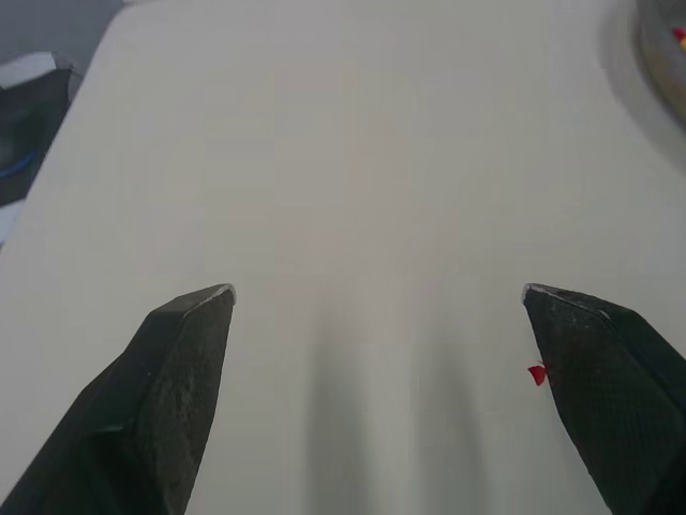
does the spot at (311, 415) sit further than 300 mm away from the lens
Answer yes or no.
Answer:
No.
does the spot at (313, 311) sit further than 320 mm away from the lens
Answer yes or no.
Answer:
No.
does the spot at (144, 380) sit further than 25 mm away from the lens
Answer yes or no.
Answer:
Yes.
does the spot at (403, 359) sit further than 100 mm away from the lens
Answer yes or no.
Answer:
Yes.
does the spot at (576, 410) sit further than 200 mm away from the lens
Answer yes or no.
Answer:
No.
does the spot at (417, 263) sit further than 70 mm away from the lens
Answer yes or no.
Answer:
Yes.
